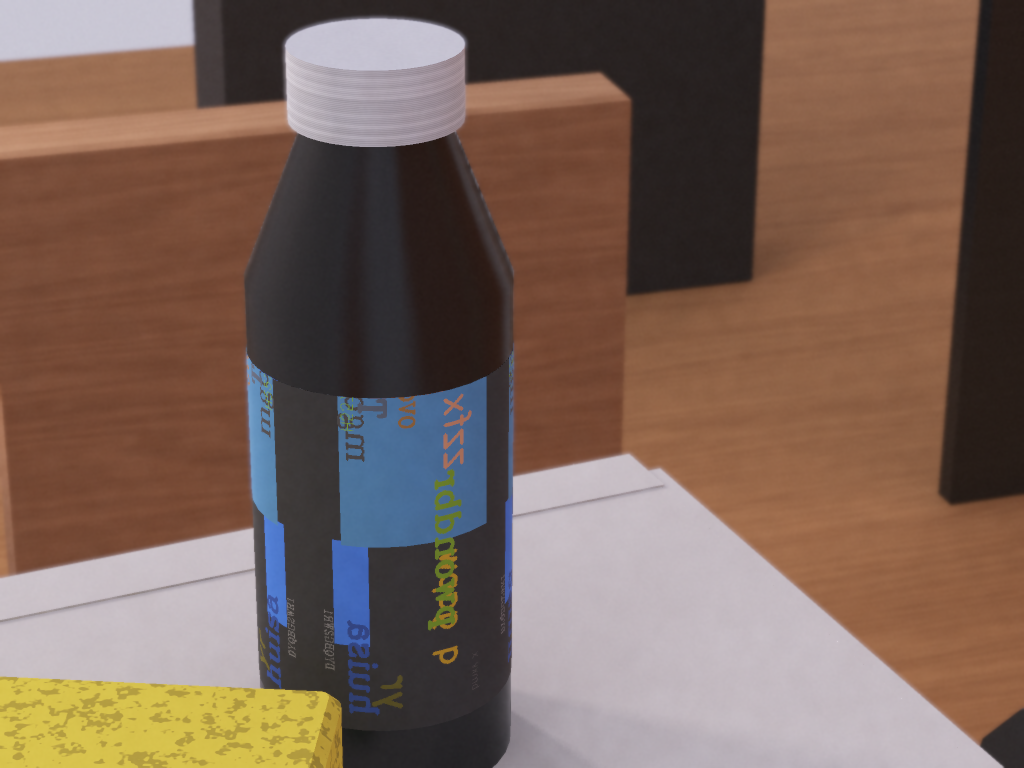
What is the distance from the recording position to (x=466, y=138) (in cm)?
184.8

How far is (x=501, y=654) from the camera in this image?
463 mm

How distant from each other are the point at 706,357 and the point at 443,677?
322.3 centimetres

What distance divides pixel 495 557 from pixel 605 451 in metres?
1.540

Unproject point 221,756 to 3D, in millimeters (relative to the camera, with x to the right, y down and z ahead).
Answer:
(-46, 60, 407)

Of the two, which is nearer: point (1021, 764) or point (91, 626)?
point (91, 626)

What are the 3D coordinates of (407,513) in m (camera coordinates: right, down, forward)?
(-0.018, 0.022, 0.436)

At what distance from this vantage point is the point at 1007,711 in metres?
2.787

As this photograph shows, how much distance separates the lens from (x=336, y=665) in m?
0.449

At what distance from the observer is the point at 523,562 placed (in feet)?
1.779

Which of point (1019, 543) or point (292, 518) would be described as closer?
point (292, 518)

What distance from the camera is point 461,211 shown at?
1.401 ft

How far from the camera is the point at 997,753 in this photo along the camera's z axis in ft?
2.499

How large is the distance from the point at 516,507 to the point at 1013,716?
24.9 centimetres

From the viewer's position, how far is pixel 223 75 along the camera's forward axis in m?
3.535

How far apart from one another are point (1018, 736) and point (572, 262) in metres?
1.182

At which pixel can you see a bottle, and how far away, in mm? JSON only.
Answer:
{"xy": [384, 405], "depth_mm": 427}

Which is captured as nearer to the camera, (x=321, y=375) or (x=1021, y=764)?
(x=321, y=375)
